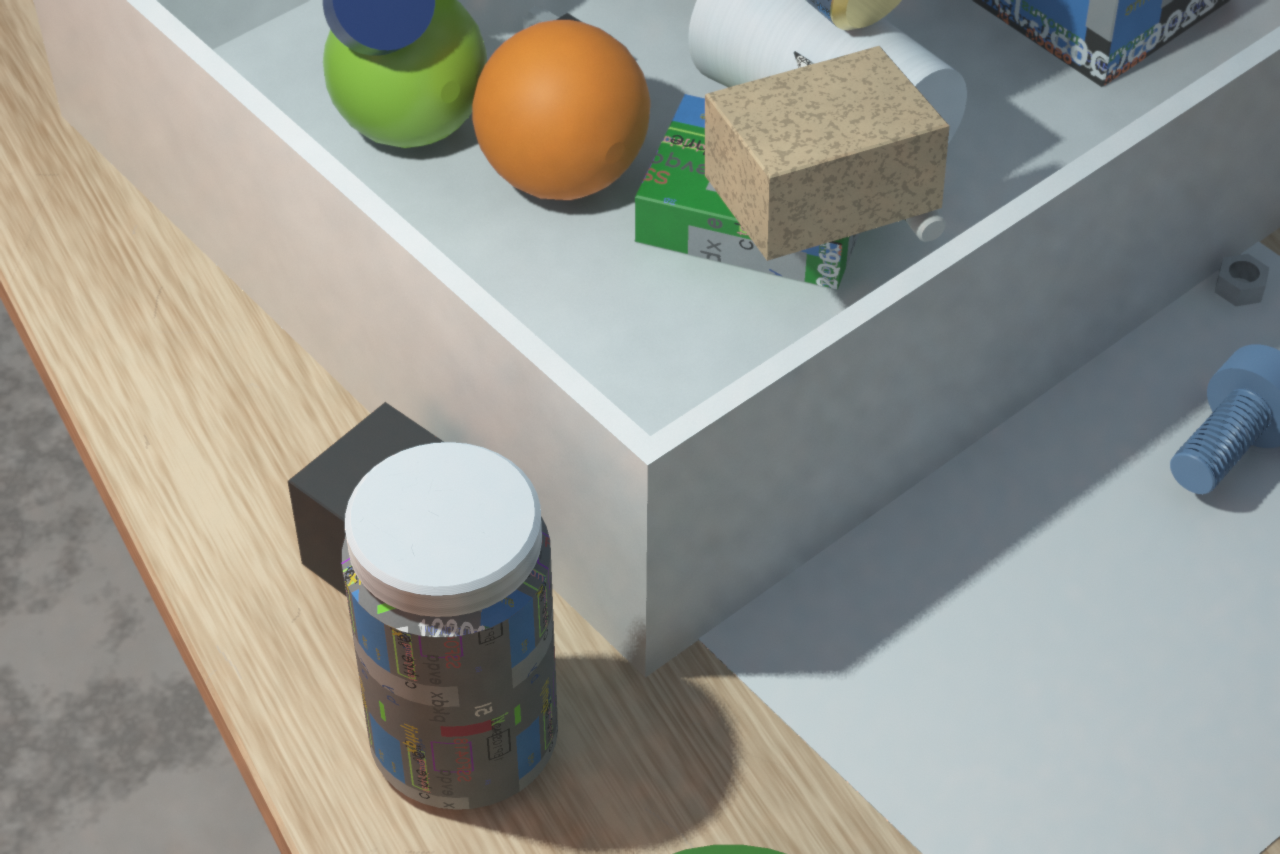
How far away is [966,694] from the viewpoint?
32.93 inches

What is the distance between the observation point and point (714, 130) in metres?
0.878

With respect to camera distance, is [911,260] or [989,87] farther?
[989,87]

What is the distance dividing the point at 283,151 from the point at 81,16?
153 millimetres

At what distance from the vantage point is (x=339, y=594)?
0.866m

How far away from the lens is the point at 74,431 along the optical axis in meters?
0.930

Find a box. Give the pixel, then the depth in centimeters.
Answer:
(825, 151), 84.8 centimeters

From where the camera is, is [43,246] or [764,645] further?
[43,246]

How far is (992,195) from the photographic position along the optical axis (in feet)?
3.293

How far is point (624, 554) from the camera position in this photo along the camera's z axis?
0.801 metres

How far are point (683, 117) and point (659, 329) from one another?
0.103 meters

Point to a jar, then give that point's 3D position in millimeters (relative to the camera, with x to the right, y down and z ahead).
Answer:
[452, 623], at (-58, 61, 722)

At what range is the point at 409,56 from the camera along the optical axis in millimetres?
970

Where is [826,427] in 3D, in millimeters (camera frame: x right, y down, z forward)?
(66, 0, 821)

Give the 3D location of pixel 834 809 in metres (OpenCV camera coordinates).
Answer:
(0.068, 0.133, 0.806)

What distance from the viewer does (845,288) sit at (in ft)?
3.172

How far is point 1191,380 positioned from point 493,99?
1.005ft

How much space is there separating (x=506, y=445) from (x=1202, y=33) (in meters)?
0.435

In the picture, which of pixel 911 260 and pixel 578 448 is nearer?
pixel 578 448
